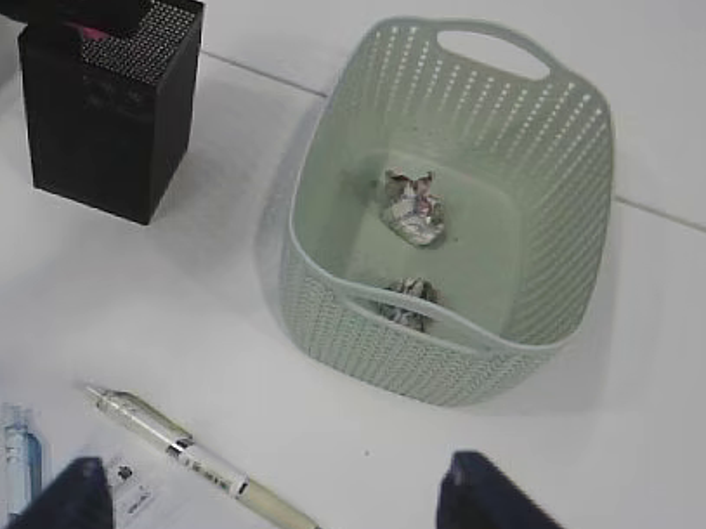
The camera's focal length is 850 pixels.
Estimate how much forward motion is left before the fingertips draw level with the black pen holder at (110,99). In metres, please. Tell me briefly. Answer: Around 0.329 m to go.
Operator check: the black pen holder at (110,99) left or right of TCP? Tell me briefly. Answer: Confirmed: left.
